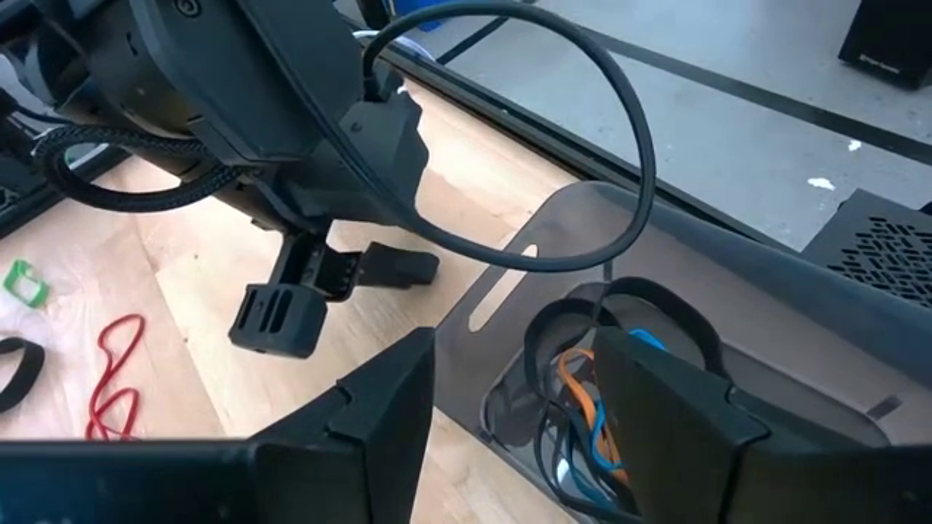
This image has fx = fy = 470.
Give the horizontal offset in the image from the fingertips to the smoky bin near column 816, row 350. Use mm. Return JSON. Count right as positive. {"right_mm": 162}
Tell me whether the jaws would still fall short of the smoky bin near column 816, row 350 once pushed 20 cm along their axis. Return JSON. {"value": false}
